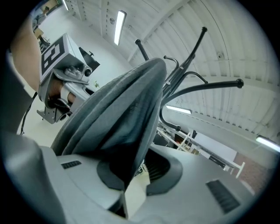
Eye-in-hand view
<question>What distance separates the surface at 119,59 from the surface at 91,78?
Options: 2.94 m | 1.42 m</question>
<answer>1.42 m</answer>
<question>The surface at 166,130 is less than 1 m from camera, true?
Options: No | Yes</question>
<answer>No</answer>
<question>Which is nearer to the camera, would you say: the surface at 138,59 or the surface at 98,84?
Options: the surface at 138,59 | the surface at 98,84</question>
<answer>the surface at 98,84</answer>
